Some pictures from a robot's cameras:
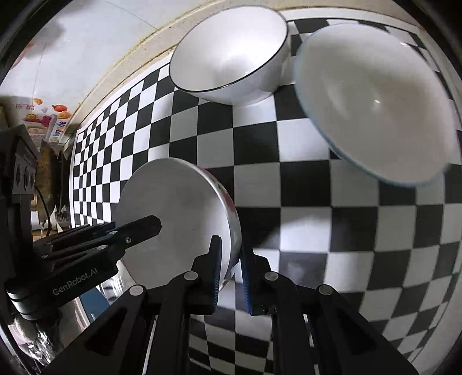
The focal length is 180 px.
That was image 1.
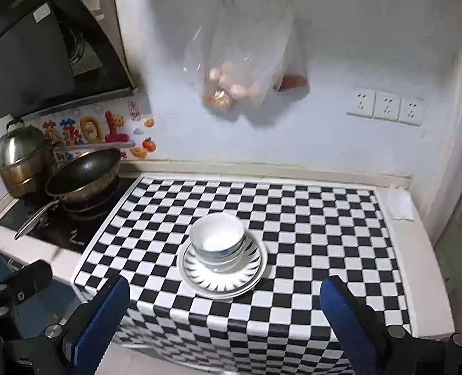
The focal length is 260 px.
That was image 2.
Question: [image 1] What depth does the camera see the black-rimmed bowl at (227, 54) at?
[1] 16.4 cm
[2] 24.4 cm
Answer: 1

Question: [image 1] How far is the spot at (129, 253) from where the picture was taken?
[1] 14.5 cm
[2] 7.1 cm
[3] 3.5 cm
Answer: 1

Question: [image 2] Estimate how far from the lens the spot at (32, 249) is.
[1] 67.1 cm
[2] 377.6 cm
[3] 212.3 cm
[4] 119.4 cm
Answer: 1

